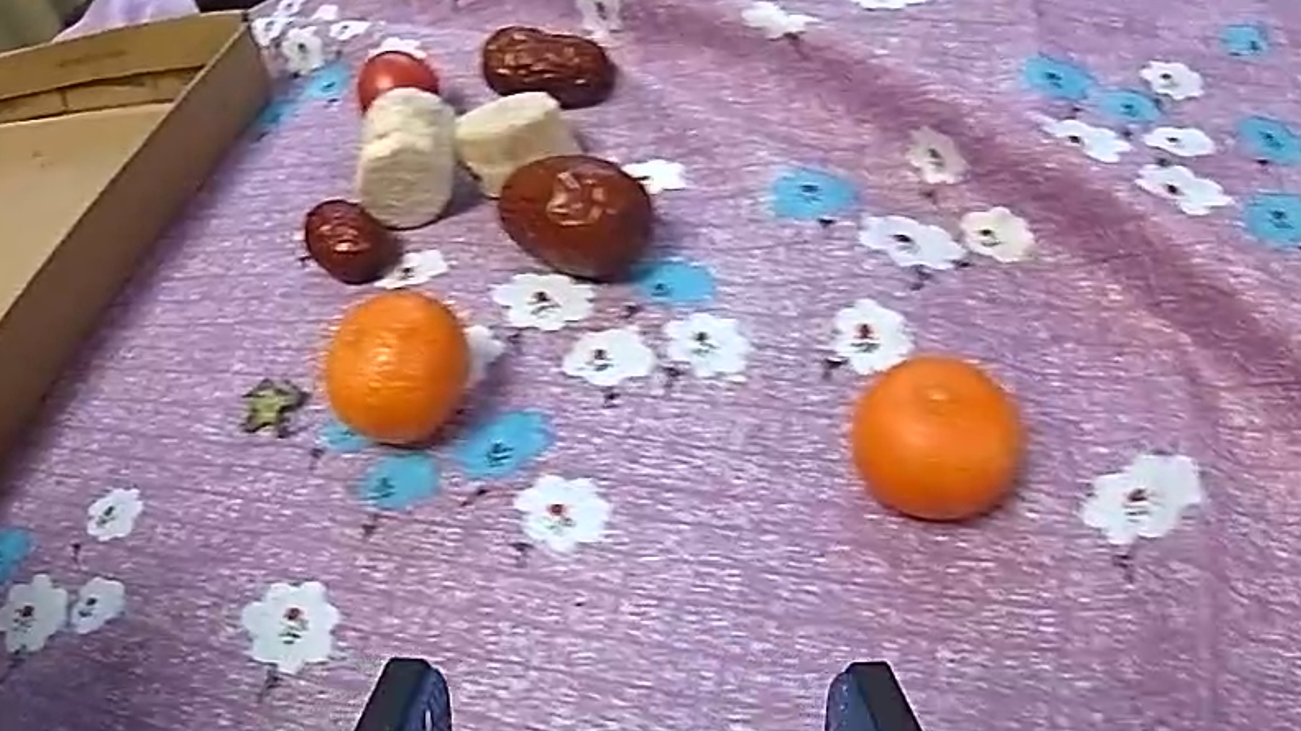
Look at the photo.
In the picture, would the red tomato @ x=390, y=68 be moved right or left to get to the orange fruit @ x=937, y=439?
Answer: Right.
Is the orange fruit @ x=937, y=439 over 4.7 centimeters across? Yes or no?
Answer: No.
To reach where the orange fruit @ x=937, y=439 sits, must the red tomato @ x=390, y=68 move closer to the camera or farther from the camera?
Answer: Closer.
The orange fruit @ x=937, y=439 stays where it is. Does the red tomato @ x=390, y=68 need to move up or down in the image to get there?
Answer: Down.
